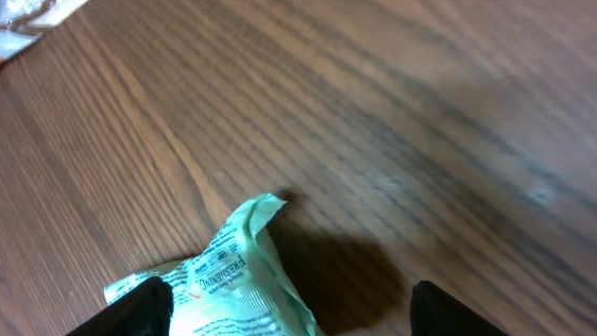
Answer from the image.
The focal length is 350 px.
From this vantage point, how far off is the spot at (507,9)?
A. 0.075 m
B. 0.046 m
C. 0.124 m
C. 0.124 m
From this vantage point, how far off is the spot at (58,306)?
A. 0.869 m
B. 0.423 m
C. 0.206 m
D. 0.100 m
C. 0.206 m
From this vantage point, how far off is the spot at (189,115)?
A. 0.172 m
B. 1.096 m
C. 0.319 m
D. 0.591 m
A. 0.172 m
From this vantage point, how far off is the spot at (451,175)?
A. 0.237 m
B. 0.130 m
B. 0.130 m
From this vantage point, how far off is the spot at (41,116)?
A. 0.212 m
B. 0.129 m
A. 0.212 m
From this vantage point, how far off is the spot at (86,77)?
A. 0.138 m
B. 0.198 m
B. 0.198 m
